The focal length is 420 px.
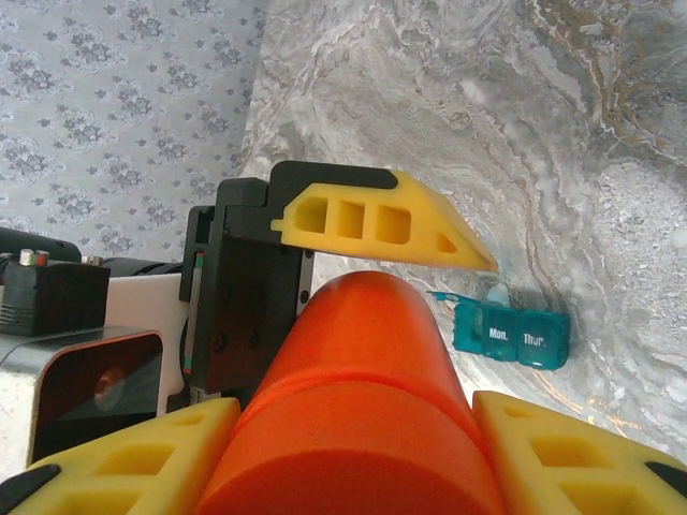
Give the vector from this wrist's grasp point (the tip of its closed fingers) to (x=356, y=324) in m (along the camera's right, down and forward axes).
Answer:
(0.002, -0.020, 0.004)

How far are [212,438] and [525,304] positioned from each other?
0.979ft

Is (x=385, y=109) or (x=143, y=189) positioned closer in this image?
(x=385, y=109)

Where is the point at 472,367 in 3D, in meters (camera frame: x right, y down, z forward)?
(0.109, 0.094, 0.357)

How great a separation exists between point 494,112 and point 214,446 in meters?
0.350

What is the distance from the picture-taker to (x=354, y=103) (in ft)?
1.608

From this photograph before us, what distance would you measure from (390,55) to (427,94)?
0.258 feet

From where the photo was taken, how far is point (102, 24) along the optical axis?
592 millimetres

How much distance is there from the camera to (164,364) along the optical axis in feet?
0.466

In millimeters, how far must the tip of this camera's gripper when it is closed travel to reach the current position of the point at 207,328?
67

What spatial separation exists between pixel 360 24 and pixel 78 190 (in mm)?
489

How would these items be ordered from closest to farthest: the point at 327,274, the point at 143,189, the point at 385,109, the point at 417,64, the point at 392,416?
1. the point at 392,416
2. the point at 417,64
3. the point at 385,109
4. the point at 327,274
5. the point at 143,189

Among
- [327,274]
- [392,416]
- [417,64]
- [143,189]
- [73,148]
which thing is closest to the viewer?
[392,416]

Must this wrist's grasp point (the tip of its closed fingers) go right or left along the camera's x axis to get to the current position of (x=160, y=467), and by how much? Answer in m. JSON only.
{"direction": "left", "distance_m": 0.030}

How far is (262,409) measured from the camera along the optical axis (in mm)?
71

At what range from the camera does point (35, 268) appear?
90mm

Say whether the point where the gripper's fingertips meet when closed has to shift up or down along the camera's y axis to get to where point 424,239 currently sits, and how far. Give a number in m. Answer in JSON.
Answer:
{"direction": "up", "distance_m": 0.041}

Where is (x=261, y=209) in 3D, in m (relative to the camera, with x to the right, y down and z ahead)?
(-0.026, -0.015, 0.132)

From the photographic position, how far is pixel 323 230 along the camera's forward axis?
0.433 ft

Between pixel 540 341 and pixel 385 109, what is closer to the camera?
pixel 540 341

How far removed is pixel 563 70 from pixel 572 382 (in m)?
0.228

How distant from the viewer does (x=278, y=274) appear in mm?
166

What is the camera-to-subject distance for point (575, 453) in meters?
0.071

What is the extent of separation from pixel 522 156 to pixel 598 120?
0.187ft

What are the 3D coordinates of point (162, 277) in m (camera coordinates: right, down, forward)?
(-0.062, 0.007, 0.142)

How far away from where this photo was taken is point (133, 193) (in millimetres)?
692

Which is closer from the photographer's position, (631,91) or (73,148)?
(631,91)
